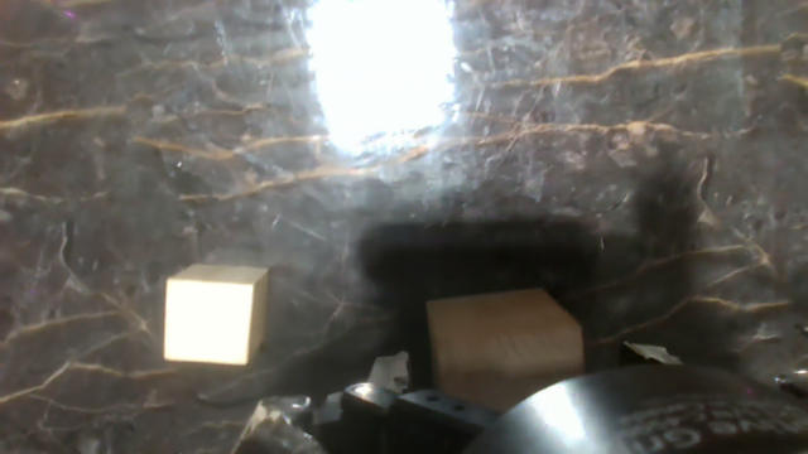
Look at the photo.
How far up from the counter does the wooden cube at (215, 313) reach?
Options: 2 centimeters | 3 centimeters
3 centimeters
